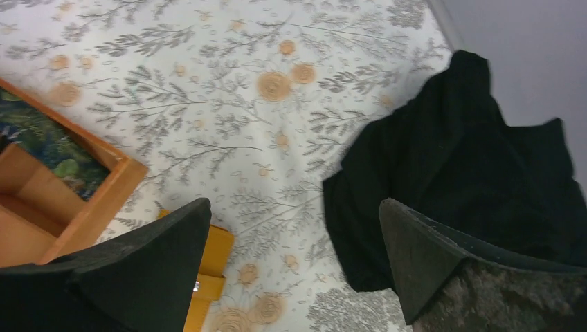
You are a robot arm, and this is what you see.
Input: What forward distance along the gripper's pointing direction separates the fingertips from the wooden tray near column 54, row 224? A rough figure will do.
Output: About 0.05m
Input: To get my fingers lined up with the wooden tray near column 54, row 224, which way and how far do I move sideways? A rough figure will do.
Output: Left: 0.22m
